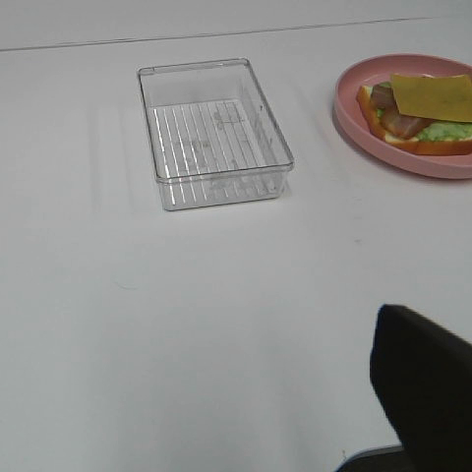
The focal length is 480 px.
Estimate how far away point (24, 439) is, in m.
0.34
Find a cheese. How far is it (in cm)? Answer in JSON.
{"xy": [446, 98], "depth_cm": 53.9}
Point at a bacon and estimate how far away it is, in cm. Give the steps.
Pixel: (404, 127)
Opposite edges: (381, 116), (420, 130)
Size in pixels = sqrt((420 - 381)^2 + (130 - 116)^2) = 41 px
True size ≈ 4.3 cm
Distance = focal length * true size / size in pixels = 480 * 4.3 / 41 = 50.3 cm
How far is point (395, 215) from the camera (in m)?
0.47
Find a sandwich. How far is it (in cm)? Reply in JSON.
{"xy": [422, 115], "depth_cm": 52.0}
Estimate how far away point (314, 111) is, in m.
0.59
